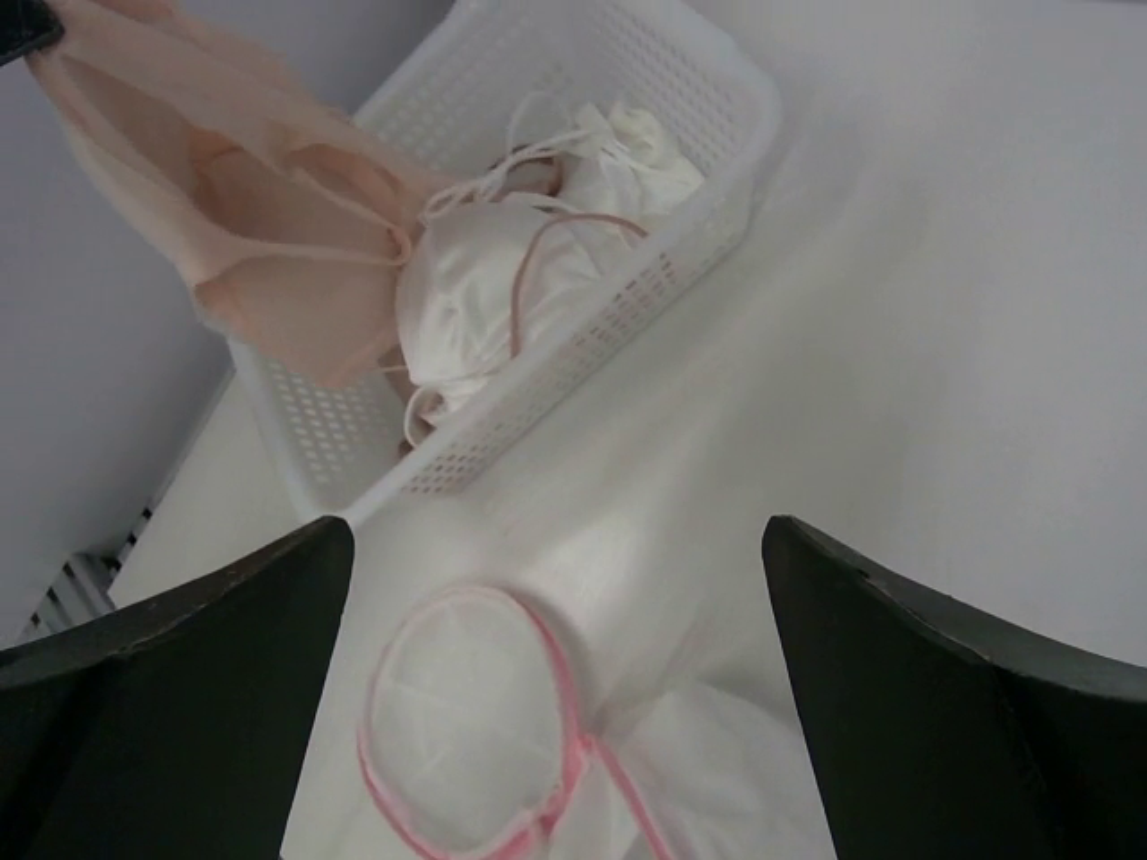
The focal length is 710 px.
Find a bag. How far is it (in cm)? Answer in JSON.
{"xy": [280, 206], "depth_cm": 36.6}
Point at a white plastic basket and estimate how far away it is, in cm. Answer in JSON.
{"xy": [655, 54], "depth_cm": 41.3}
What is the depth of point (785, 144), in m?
0.443
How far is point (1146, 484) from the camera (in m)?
0.309
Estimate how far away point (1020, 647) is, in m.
0.082
